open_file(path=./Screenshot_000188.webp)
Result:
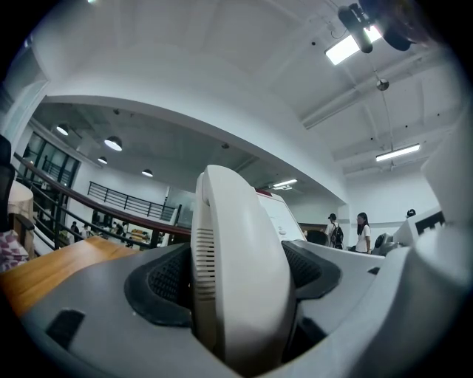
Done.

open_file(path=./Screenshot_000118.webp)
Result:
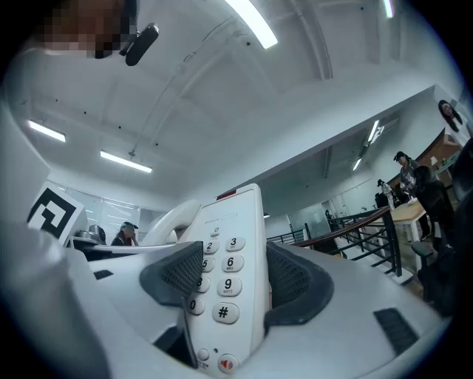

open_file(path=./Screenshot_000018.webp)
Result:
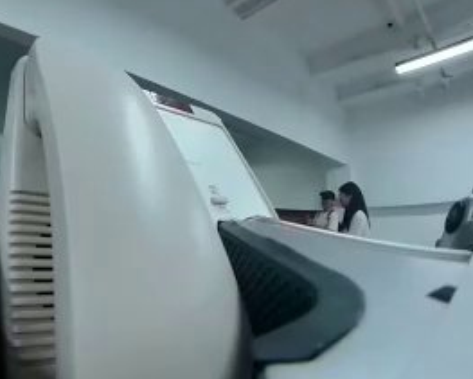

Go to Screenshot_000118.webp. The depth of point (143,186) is 3.01 m.
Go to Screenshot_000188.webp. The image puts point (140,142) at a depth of 3.96 m.
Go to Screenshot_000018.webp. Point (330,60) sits 4.00 m from the camera.
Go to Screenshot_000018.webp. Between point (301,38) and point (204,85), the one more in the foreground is point (204,85).
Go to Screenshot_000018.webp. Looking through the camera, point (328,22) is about 3.37 m away.
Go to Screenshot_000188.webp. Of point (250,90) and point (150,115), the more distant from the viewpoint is point (250,90).
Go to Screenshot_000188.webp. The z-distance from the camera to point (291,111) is 2.05 m.
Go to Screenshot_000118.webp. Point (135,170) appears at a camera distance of 2.91 m.
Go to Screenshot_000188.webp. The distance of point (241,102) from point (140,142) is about 5.14 m.
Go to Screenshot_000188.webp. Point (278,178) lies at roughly 5.25 m from the camera.
